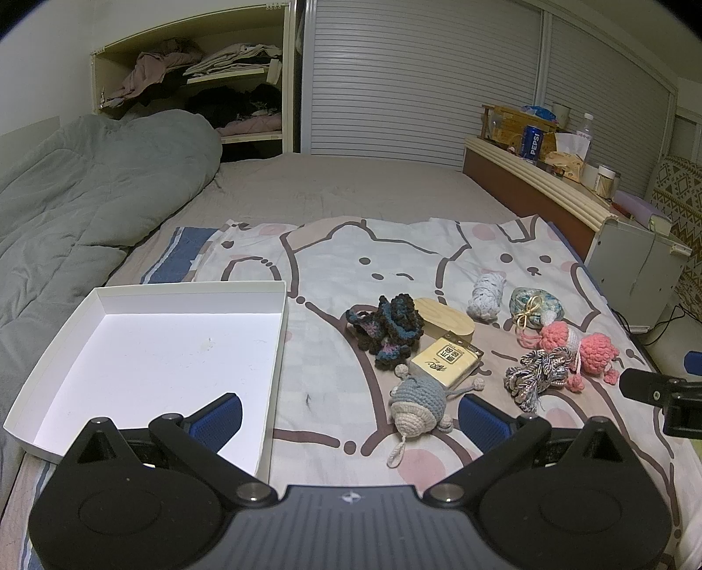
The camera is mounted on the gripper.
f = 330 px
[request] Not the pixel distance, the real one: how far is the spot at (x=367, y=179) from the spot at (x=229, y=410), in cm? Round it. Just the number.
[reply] 89
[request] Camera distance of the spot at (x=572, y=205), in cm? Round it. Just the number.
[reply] 51
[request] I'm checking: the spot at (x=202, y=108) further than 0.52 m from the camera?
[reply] yes
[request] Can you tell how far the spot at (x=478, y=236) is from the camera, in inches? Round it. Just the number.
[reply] 23
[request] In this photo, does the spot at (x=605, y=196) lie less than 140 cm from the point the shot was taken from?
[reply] yes
